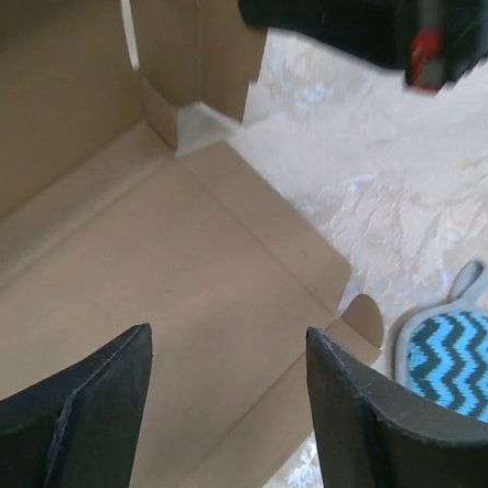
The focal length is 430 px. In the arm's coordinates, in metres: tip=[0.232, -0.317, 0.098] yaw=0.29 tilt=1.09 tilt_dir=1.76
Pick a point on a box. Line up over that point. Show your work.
Box: pixel (52, 225)
Going straight down, the gripper lands at: (203, 351)
Offset right in the image ≈ -0.083 m
Offset up in the image ≈ 0.065 m
Image right, in the arm's axes = (cos(yaw), sin(yaw)) = (cos(0.29), sin(0.29)) = (0.958, 0.286)
Image up, in the arm's axes = (-sin(yaw), cos(yaw)) = (-0.286, 0.958)
Move = offset right × image right + offset up × image up = -0.083 × (0.958, 0.286) + 0.065 × (-0.286, 0.958) = (-0.098, 0.039) m
Goal = tip + move = (0.232, -0.317) + (-0.098, 0.039) = (0.134, -0.278) m
Distance to move = √((-0.098)² + 0.039²) = 0.105 m
Lined up before the move (within 0.02 m)? 0.105 ≥ 0.02, so no
